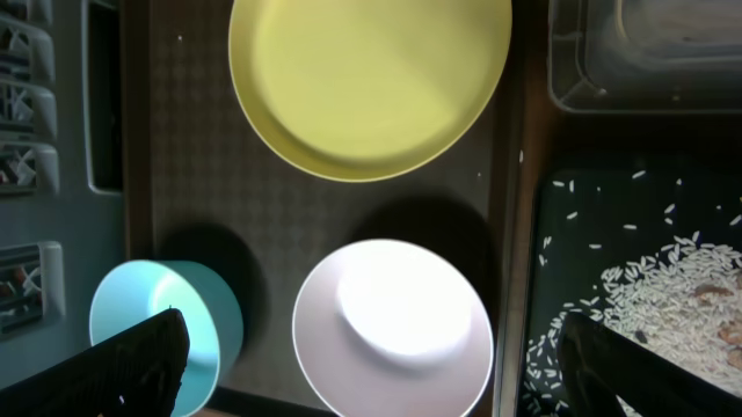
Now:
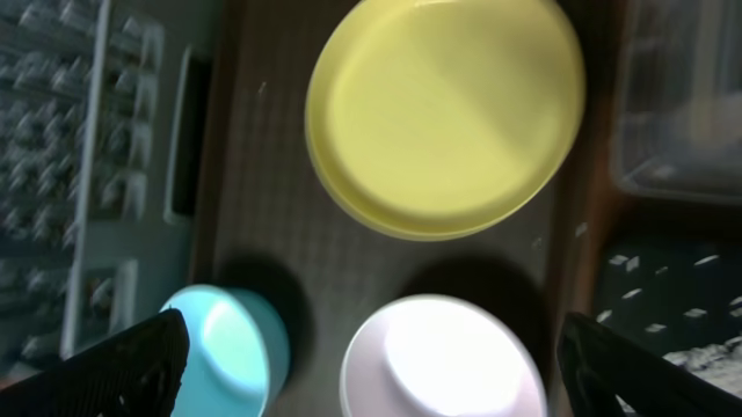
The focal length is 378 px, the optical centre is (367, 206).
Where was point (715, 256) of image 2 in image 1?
[643, 172]
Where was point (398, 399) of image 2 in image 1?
[355, 347]
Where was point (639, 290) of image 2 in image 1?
[576, 213]
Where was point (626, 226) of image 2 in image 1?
[562, 150]
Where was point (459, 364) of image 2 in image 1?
[412, 305]
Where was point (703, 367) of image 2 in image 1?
[635, 280]
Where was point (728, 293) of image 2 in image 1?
[661, 203]
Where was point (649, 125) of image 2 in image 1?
[579, 44]
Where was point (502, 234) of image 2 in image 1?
[444, 171]
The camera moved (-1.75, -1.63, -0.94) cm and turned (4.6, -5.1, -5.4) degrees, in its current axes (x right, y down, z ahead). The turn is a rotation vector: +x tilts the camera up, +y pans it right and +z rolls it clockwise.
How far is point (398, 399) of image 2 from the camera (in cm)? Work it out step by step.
Match in image 1: (355, 347)
Lens distortion: small
Corrected for the turn = (355, 347) rotated by (-4.6, 5.1, 5.4) degrees = (374, 382)
Shift in x = 374 - 398 = -24 px
Pixels from centre = 374 - 367 = 7 px
Depth = (focal length · move right - pixels from centre · move ahead) / shift = (378 · (-1.75) - 7 · (-0.94)) / (-24) = (-661.5 - (-6.58)) / (-24) = -654.92 / (-24) = 27.3 cm
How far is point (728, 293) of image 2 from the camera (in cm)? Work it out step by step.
Match in image 1: (661, 203)
Lens distortion: small
Corrected for the turn = (661, 203) rotated by (-4.6, 5.1, 5.4) degrees = (718, 266)
Shift in y = 266 - 293 = -27 px
Pixels from centre = 266 - 206 = 60 px
Depth = (focal length · move down - pixels from centre · move ahead) / shift = (378 · (-1.63) - 60 · (-0.94)) / (-27) = (-616.14 - (-56.4)) / (-27) = -559.74 / (-27) = 20.7 cm
